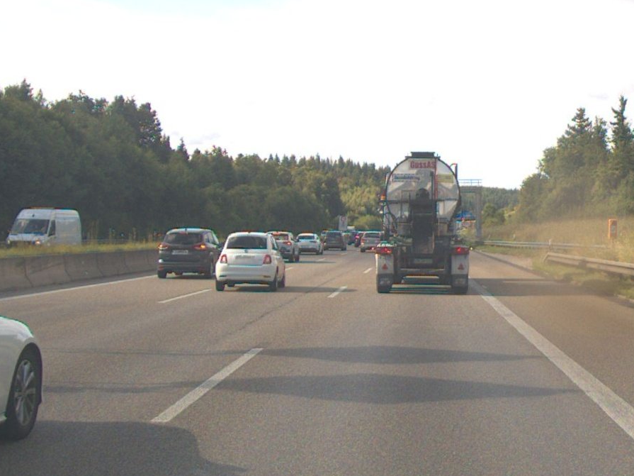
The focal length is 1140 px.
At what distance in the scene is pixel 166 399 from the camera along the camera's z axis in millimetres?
10905

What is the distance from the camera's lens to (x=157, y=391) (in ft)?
37.5

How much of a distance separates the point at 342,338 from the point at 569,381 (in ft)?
18.1

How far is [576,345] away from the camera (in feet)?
51.2

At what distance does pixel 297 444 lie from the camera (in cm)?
847

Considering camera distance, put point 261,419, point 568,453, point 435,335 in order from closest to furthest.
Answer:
point 568,453, point 261,419, point 435,335

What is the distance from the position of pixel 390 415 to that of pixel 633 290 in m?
19.6

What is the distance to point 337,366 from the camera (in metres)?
13.7

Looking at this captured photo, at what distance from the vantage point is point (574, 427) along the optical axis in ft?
29.7

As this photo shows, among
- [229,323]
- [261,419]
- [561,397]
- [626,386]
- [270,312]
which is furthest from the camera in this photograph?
[270,312]

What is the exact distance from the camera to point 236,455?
8.07 meters

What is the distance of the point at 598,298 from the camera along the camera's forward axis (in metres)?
27.4

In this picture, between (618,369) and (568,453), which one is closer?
(568,453)

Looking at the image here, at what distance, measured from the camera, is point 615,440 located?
832cm

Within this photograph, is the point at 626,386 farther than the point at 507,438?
Yes

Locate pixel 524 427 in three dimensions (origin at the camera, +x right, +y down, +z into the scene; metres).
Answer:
(1.67, 1.46, 9.12)

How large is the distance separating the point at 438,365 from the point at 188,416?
14.3 feet

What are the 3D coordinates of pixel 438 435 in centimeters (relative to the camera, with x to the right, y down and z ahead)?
(92, 144, 866)

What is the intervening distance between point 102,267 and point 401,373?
28088 millimetres

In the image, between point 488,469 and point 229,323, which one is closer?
point 488,469

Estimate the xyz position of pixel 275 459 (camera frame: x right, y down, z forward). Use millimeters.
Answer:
(-275, 1446, 7935)

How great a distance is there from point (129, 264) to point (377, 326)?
82.4ft

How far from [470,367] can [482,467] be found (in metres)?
5.73
